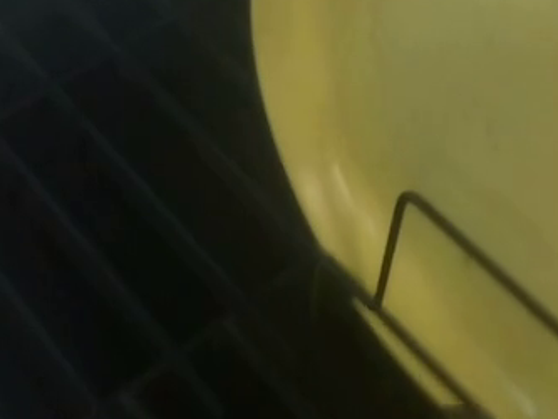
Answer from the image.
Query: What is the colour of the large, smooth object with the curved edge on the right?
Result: Pale yellow
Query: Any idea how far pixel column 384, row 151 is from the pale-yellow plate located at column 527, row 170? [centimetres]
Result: 5.6 centimeters
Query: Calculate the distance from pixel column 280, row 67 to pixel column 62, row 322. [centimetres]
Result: 11.9 centimeters
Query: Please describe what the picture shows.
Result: The picture is a blurry close view of a large, smooth yellow object with a curved edge, a thin, dark bent wire in front of it, and a dark area with a grid of lines on the left.
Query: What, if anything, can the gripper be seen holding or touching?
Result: No gripper is clearly visible in the photo, so nothing can be seen being held or touched by it.
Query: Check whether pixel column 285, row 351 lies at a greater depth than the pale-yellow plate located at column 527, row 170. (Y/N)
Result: Y
